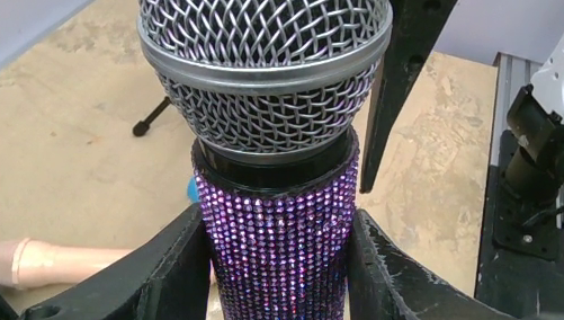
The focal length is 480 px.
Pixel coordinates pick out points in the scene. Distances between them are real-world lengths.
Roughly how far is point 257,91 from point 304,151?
2.0 cm

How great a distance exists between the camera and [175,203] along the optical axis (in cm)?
57.1

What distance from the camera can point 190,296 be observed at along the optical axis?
113 mm

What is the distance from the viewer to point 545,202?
1.838 feet

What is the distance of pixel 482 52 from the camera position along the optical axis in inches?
31.70

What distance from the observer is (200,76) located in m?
0.080

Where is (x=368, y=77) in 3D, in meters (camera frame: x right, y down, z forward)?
(0.016, -0.015, 0.089)

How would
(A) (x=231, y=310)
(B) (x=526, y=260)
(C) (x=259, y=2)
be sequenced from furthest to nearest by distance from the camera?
(B) (x=526, y=260) > (A) (x=231, y=310) > (C) (x=259, y=2)

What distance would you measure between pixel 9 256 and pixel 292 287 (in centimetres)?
43.3

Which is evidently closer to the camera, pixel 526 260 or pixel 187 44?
pixel 187 44

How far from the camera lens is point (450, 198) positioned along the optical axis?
0.590 meters

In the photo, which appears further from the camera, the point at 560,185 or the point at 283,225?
the point at 560,185

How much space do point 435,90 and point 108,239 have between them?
50.3 cm

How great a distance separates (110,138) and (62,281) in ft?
0.703

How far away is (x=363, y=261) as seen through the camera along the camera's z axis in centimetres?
10.7

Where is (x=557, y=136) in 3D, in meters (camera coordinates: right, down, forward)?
(0.282, -0.023, 0.478)

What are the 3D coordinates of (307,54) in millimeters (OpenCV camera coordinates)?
(4, -17, 79)

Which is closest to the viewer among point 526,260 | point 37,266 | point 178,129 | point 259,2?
point 259,2

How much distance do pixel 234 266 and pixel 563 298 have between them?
1.629ft

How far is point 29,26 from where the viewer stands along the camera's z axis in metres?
0.791

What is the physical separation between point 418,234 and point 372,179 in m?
0.308

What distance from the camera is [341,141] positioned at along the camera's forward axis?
104 millimetres

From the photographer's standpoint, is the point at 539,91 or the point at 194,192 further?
the point at 194,192
